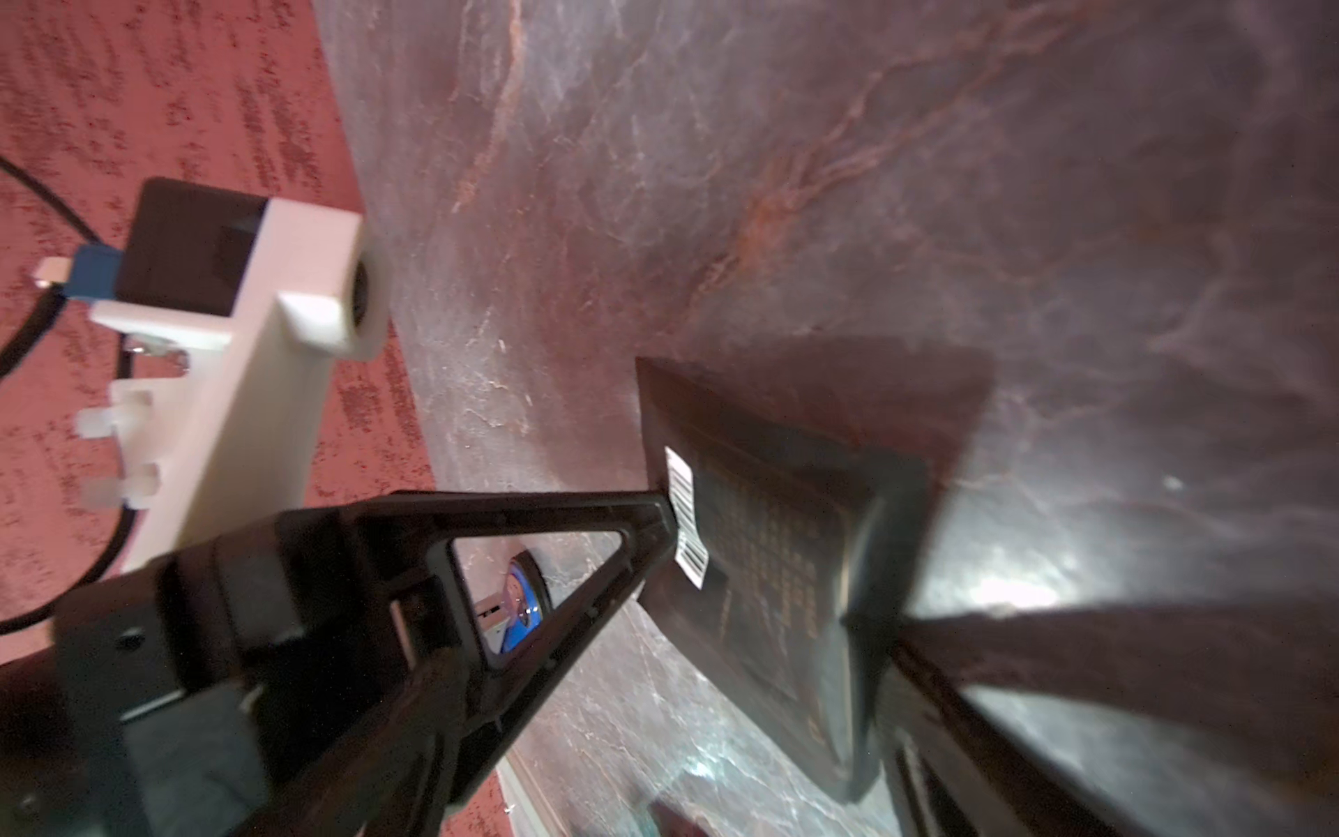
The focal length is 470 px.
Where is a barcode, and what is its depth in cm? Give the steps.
Pixel: (690, 553)
Opposite edges: (682, 458), (694, 584)
Apparent size = sqrt((694 - 682)^2 + (584 - 458)^2) = 127 px
True size ≈ 3.5 cm
Depth = focal length * true size / apparent size = 470 * 3.5 / 127 = 13.0 cm
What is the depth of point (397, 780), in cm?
7.6
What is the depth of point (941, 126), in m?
0.07
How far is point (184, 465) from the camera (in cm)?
9.4
